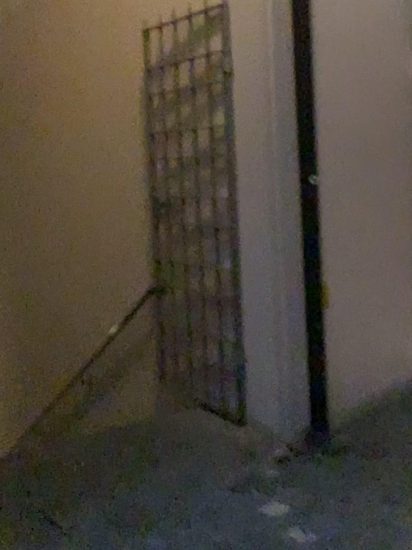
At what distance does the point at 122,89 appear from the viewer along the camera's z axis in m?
4.88

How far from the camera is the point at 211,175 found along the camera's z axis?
156 inches

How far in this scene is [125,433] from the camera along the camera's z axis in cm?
395

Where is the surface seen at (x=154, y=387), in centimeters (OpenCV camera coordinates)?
(-31, 67, 471)

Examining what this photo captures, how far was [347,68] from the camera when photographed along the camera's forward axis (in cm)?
389

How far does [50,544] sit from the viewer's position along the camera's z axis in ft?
9.25

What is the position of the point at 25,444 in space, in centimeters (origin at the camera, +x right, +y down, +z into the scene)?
(-87, 81, 384)

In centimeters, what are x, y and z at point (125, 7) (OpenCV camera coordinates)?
(-49, -163, 457)

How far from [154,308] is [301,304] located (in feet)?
4.45

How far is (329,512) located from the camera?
2961 mm

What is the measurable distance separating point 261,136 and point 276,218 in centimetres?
39

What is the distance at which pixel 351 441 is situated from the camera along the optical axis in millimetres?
3645

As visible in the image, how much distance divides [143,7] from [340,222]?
1.75 metres

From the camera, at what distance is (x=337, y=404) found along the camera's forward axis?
4059 mm

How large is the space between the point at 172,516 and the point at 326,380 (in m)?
1.25

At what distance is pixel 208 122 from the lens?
3.92 metres
